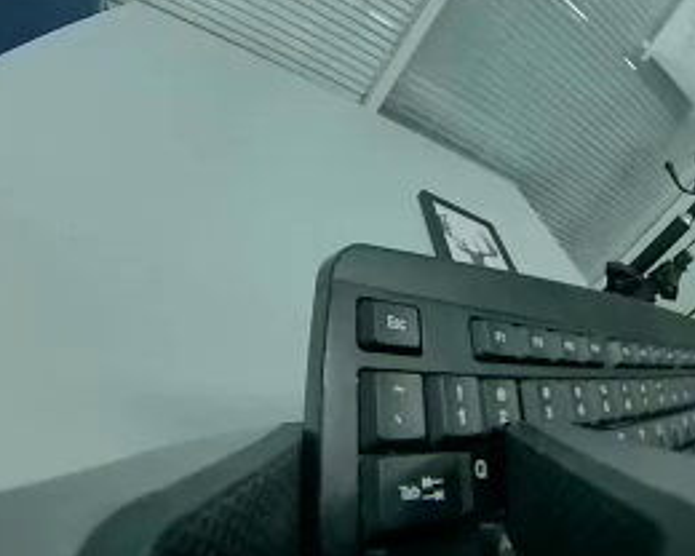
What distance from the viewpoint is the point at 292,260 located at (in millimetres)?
374

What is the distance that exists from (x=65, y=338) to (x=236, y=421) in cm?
11.5

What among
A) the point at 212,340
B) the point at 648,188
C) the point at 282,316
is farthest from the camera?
the point at 648,188

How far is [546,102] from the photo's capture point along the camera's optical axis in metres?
0.856

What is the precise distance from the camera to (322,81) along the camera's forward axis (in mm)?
802

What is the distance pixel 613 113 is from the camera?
0.872m

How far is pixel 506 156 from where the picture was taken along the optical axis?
0.962m

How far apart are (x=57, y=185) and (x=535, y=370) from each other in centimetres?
35.6

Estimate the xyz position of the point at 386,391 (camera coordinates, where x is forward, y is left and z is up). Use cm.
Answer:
(11.0, -1.0, -3.1)

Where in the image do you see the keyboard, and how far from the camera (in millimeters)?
(560, 394), 126 millimeters

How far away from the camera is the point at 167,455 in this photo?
0.091m

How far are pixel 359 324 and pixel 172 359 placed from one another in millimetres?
185

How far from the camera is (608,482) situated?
0.239 ft

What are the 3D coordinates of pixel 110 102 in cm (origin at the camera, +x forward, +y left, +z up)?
(39.4, 26.9, 18.6)

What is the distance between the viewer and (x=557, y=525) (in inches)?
3.37

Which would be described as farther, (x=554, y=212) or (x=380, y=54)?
(x=554, y=212)

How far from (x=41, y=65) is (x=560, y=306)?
55.5 centimetres

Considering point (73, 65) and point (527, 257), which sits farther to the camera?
point (527, 257)
